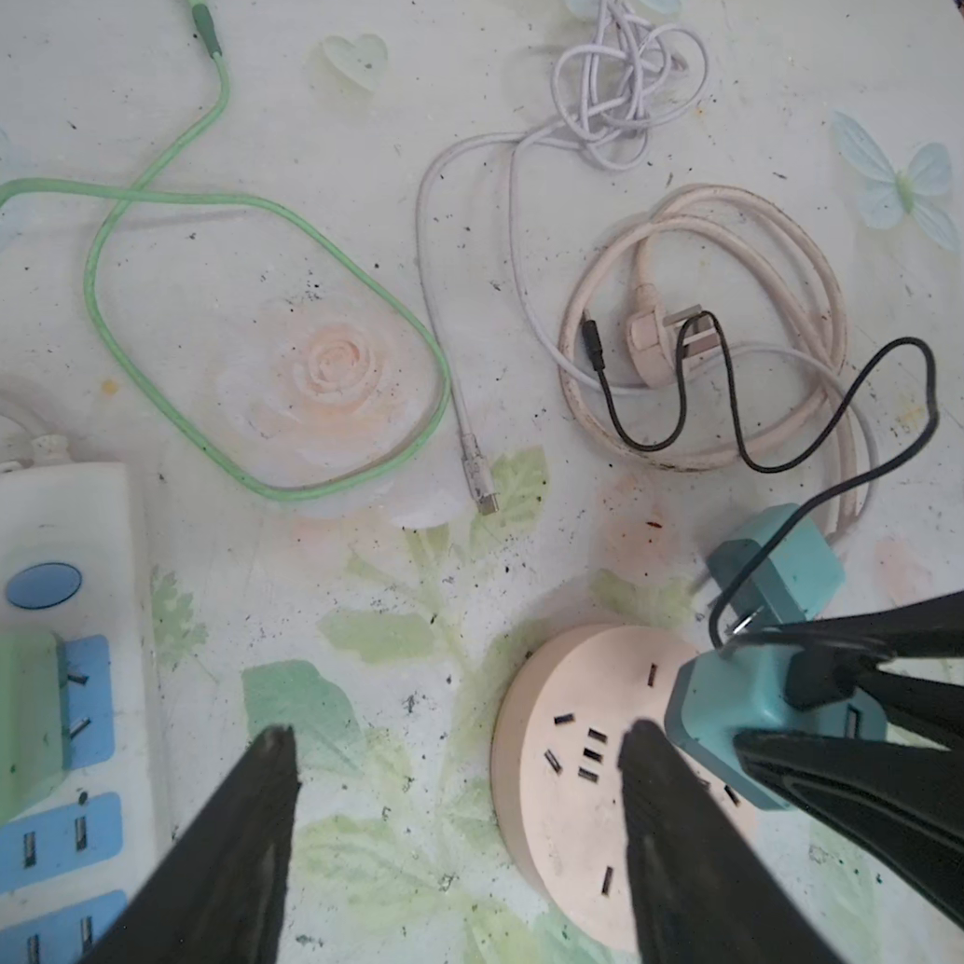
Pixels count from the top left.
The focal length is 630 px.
Which way would a fan aimed from the white power strip at (40, 525) at the round pink socket at (543, 834) push the air, left or right as seen by the camera?
Right
Suppose the frame were flipped horizontally; would the round pink socket at (543, 834) then be leftward of the white power strip at (40, 525)?
Yes
If the photo is cropped starting at the lower edge, would the round pink socket at (543, 834) be removed before the white power strip at (40, 525)?
Yes
